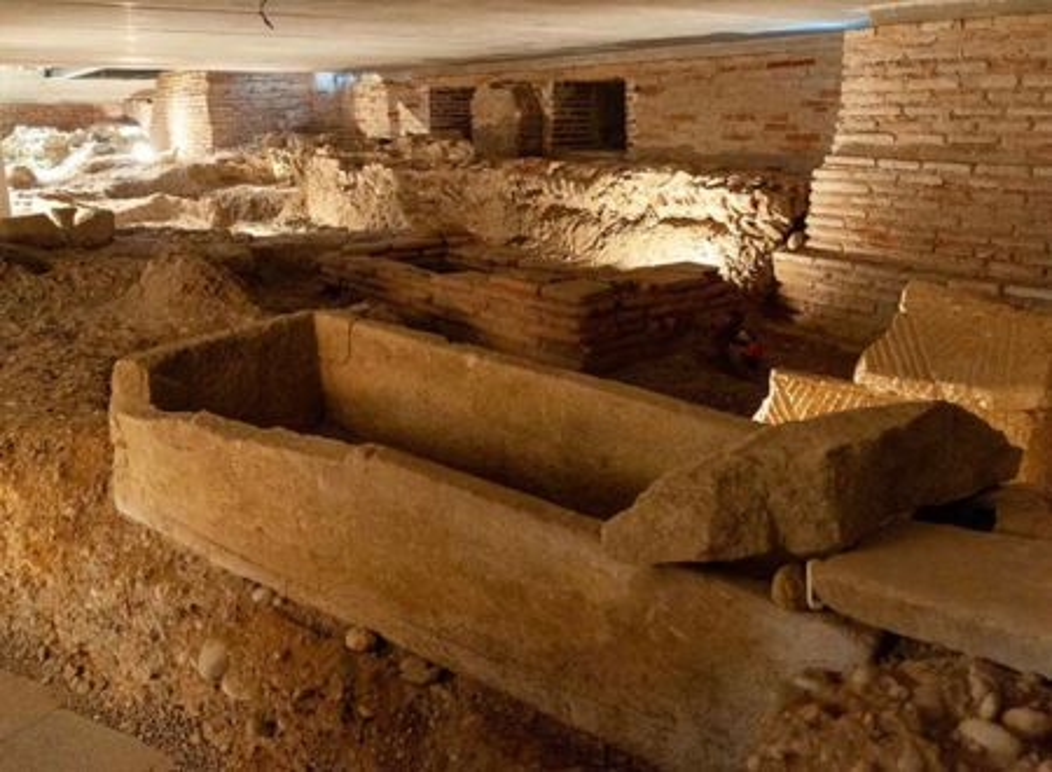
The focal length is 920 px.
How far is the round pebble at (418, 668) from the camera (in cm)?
290.2
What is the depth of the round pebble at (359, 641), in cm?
304.9
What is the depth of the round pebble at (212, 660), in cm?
322.9
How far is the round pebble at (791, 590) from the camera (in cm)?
210.9
